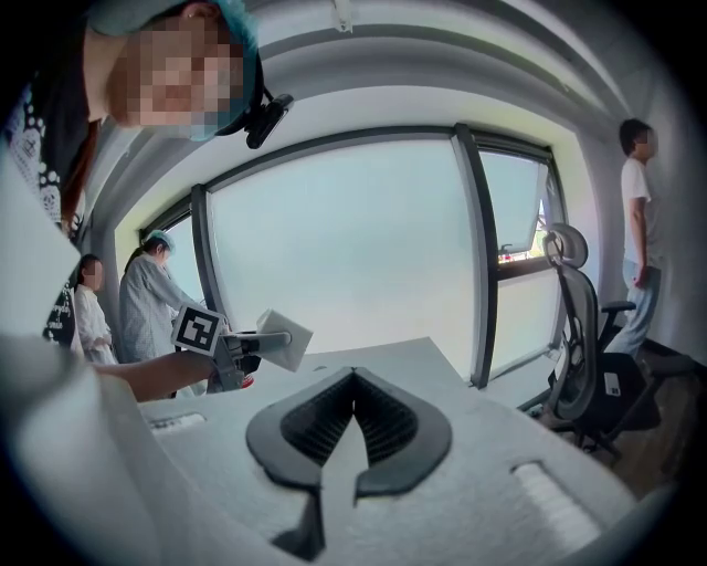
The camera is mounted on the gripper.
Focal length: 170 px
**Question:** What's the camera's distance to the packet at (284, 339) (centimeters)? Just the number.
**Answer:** 27.3

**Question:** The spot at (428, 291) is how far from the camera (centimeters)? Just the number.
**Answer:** 90.7

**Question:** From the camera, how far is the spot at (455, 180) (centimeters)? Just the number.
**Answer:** 80.7

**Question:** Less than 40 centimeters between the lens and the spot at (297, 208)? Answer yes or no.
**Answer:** no

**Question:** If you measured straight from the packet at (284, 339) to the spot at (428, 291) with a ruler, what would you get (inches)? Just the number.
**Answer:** 32.9

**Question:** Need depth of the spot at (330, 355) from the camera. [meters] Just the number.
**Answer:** 0.599

